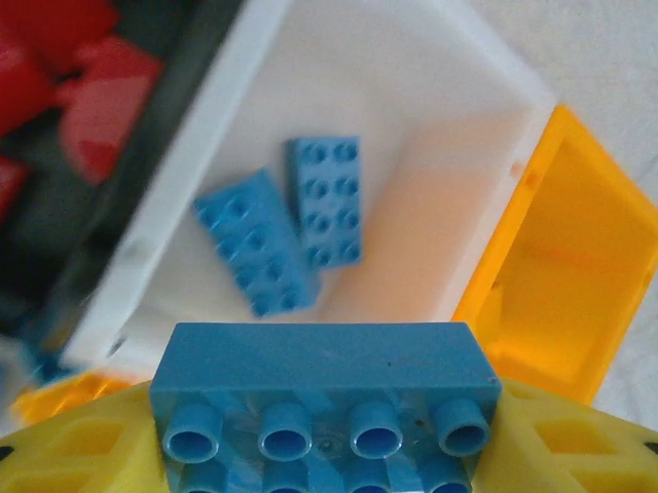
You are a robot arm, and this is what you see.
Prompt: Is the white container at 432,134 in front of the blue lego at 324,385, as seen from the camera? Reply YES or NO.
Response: NO

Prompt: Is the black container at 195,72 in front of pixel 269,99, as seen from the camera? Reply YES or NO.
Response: YES

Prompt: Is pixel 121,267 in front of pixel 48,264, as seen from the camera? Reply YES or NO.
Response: YES

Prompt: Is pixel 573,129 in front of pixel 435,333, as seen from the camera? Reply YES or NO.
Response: NO

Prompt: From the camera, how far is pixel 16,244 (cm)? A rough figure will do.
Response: 15 centimetres

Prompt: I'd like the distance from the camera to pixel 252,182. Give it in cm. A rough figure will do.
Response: 17 centimetres

